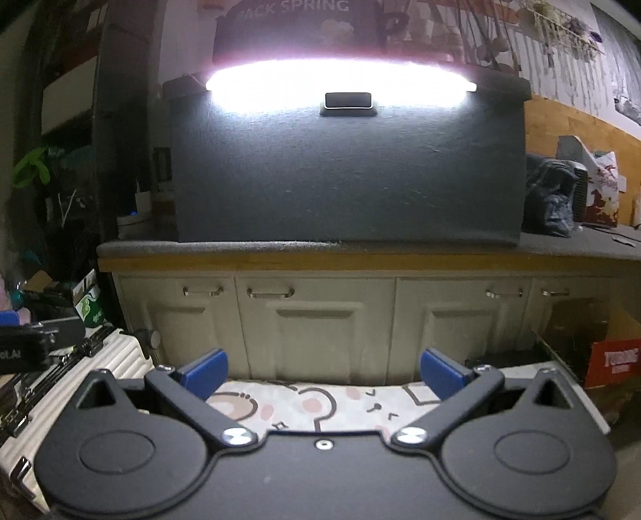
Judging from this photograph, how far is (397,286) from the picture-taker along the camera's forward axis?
628 mm

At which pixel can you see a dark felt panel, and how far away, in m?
[349,168], 0.516 m

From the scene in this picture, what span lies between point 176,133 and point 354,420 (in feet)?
2.363

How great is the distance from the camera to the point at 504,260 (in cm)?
56.1

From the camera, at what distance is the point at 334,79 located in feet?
1.494

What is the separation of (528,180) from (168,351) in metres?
1.103

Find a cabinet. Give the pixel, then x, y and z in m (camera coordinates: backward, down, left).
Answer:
(321,320), at (-0.670, 0.099, 0.013)

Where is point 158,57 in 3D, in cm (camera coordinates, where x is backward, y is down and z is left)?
(-73.0, -79.9, 61.0)

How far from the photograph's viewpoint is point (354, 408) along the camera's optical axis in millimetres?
633

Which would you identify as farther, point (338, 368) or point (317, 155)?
point (338, 368)

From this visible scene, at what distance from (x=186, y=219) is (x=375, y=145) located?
0.410m

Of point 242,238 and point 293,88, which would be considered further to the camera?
point 242,238

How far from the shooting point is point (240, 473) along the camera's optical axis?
0.044m

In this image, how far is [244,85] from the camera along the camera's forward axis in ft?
1.535

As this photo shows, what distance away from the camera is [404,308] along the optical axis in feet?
2.118

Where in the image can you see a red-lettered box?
[613, 360]

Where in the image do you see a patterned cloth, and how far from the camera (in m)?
[321, 404], 0.646 m

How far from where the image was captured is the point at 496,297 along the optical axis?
61.9 cm

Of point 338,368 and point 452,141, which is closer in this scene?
point 452,141

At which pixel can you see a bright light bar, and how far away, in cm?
(341, 76), 44.8 cm

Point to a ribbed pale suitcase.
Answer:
(79, 377)

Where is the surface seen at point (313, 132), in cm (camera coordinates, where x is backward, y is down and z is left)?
(-49.7, -26.4, 2.5)

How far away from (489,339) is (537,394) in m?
0.703
